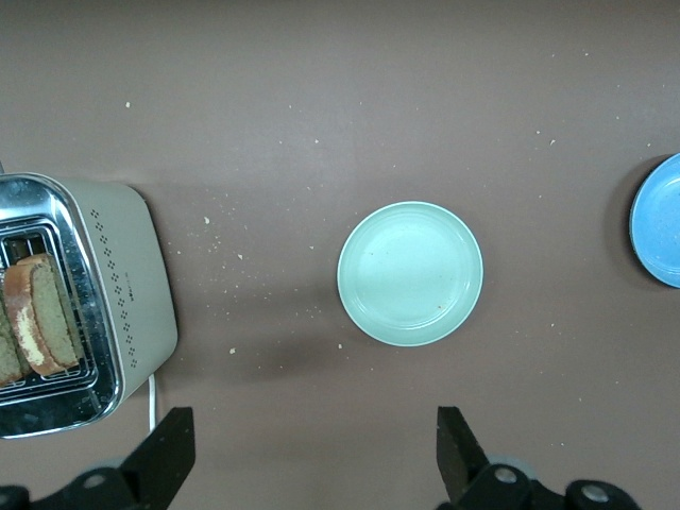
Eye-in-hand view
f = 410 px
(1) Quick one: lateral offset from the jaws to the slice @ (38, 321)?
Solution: Left 24.0 centimetres
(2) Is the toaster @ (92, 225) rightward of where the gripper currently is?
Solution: No
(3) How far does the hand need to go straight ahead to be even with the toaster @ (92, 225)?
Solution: Around 23.7 centimetres
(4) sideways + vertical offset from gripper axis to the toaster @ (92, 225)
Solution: Left 23.2 centimetres and up 7.4 centimetres
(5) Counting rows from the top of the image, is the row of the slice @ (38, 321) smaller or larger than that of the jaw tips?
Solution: Smaller
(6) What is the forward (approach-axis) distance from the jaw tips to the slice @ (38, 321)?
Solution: Around 17.0 centimetres
